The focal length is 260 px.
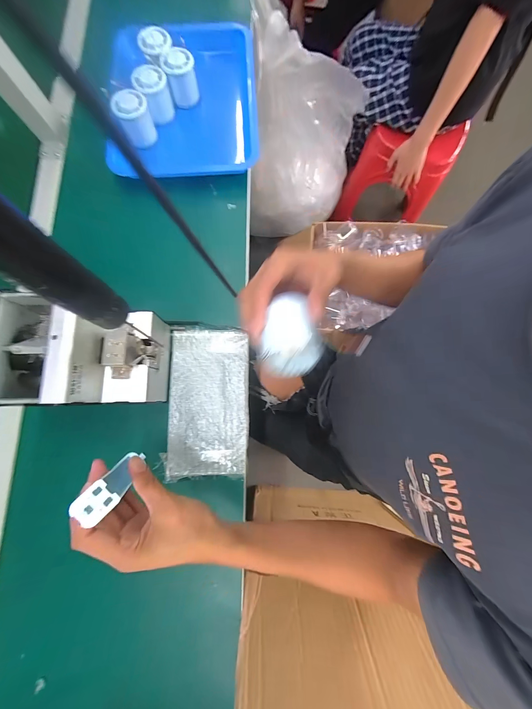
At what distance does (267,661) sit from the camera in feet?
1.035

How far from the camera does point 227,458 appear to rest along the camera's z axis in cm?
38.5

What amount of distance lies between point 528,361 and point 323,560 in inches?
11.45

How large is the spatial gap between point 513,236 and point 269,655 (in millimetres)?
522

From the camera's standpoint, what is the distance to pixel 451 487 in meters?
0.204

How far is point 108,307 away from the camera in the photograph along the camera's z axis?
0.697ft

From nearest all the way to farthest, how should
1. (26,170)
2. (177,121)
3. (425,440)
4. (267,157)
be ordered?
(425,440) → (177,121) → (26,170) → (267,157)

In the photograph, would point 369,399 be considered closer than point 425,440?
No

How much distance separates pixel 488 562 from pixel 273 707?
301mm

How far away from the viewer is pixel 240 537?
0.280 m

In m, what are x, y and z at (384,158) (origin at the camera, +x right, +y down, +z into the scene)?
(0.382, -0.632, 0.824)

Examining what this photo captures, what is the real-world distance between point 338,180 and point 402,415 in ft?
2.942

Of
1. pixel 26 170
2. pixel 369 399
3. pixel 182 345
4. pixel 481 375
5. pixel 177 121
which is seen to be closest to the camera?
pixel 481 375

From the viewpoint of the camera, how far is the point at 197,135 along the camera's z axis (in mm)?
539

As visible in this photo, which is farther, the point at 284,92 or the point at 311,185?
the point at 311,185

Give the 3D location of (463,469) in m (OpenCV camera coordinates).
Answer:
(0.152, 0.088, 0.196)

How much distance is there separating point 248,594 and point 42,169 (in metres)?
0.827

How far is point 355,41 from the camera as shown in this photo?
85.6cm

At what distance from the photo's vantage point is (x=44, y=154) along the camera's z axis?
479 millimetres

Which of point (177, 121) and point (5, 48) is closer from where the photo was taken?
point (5, 48)

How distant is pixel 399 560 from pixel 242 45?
897 mm

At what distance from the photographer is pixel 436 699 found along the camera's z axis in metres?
0.278

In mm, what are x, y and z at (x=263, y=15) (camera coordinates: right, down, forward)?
(-5, -768, 578)
